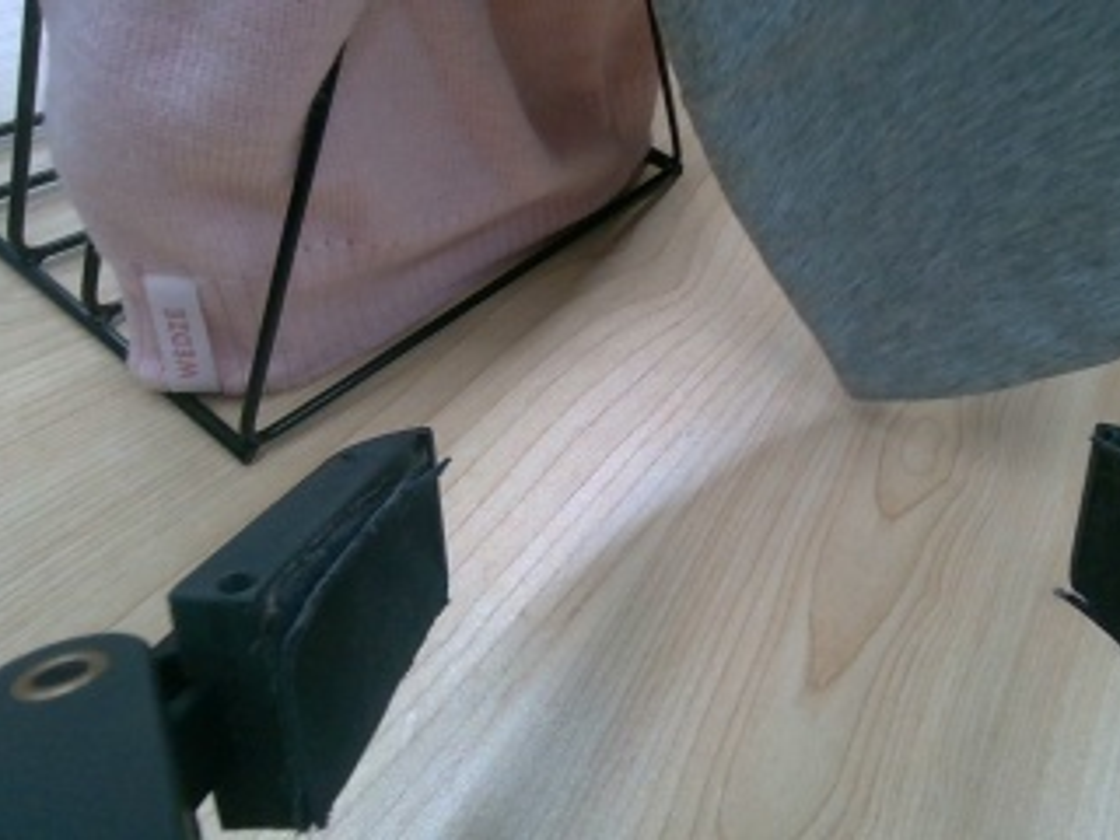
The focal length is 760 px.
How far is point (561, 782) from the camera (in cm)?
15.4
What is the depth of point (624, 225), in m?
0.27
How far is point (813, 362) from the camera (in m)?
0.25
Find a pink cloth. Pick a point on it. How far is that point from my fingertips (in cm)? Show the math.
Where the fingertips would meet: at (741, 470), depth ≈ 11.4 cm
Pink cloth: at (488, 134), depth ≈ 19.4 cm
Ahead = object depth − fingertip depth = 19.4 − 11.4 = 8.0 cm
Right of the fingertips ≈ -5.8 cm
Down from the fingertips ≈ -8.1 cm
Straight-line distance = √(ahead² + right² + down²) = √(8.0² + (-5.8)² + (-8.1)²) = 12.8 cm
